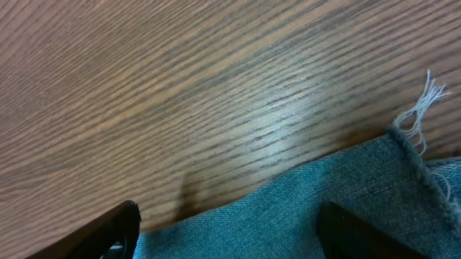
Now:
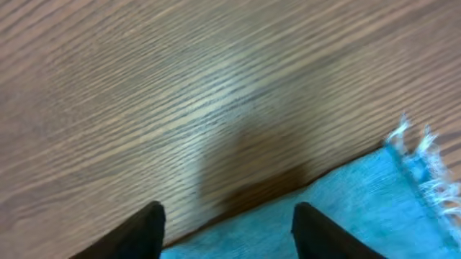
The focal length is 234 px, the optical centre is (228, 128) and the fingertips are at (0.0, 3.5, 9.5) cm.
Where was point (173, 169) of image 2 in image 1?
[126, 167]
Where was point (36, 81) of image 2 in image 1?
[22, 63]
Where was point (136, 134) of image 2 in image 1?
[95, 122]
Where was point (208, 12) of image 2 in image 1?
out of view
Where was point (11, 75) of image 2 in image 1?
[6, 58]
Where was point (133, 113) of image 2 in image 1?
[96, 95]
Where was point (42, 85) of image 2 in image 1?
[26, 67]
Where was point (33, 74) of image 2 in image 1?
[21, 56]
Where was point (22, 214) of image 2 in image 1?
[1, 196]
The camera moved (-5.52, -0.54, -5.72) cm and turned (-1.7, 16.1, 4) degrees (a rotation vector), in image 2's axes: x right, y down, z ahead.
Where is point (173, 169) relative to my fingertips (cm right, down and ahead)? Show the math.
Same point in image 1: (126, 167)
Lens distortion: small
With the camera's turn undone = (126, 167) rotated by (1.7, -16.1, -4) degrees = (39, 177)
Disparity in x = 39 - 173 = -134 px
Pixels from centre = 39 - 228 = -189 px
Depth = (focal length · move right - pixels from centre · move ahead) / disparity = (234 · (-5.52) - (-189) · (-5.72)) / (-134) = (-1291.68 - 1081.08) / (-134) = -2372.76 / (-134) = 17.7 cm
Right of the camera = (x - centre x) · depth / focal length = (173 - 228) · 17.7 / 234 = -4.2 cm
Down from the camera = (y - centre y) · depth / focal length = (169 - 128) · 17.7 / 234 = 3.1 cm
Offset = (right, down, depth) - fingertips = (-4.2, 3.1, 17.7) - (0.0, 3.5, 9.5) = (-4.2, -0.4, 8.2) cm
Between the fingers? no
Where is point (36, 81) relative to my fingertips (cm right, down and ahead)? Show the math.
Same point in image 1: (22, 63)
Lens distortion: small
With the camera's turn undone = (22, 63) rotated by (1.7, -16.1, -4) degrees = (-149, 51)
Disparity in x = -149 - 36 = -185 px
Pixels from centre = -149 - 228 = -377 px
Depth = (focal length · move right - pixels from centre · move ahead) / disparity = (234 · (-5.52) - (-377) · (-5.72)) / (-185) = (-1291.68 - 2156.44) / (-185) = -3448.12 / (-185) = 18.6 cm
Right of the camera ≈ -15.5 cm
Down from the camera ≈ -3.8 cm
Offset = (right, down, depth) - fingertips = (-15.5, -3.8, 18.6) - (0.0, 3.5, 9.5) = (-15.5, -7.3, 9.1) cm
Between the fingers? no
